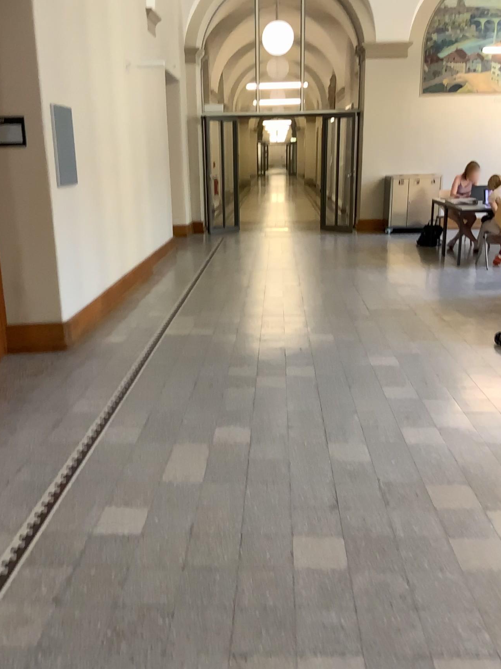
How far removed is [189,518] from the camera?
2.61 m

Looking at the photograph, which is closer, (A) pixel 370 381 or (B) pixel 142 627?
(B) pixel 142 627

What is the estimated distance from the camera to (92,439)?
3.33m

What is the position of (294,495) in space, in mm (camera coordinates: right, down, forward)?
(194, 706, 2778)

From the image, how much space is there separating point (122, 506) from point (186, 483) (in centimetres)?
32

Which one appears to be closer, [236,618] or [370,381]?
[236,618]

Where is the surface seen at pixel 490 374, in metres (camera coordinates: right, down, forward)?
(1.60, 0.27, 4.18)

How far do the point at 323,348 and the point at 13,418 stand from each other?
2255mm

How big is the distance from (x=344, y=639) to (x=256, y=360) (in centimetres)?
268

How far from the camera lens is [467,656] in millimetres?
1896

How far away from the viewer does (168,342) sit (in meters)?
4.92

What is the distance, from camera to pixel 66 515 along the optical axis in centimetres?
264

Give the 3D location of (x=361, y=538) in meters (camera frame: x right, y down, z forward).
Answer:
(0.43, 0.79, 2.46)

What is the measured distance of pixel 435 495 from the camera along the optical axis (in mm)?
2757

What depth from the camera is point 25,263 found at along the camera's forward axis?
15.2ft

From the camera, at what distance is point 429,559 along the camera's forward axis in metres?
2.33

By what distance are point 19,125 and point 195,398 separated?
2.34m

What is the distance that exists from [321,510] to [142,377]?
6.32 ft

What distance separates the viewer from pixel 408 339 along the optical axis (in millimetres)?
4865

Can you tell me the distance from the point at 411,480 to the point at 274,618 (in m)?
1.08
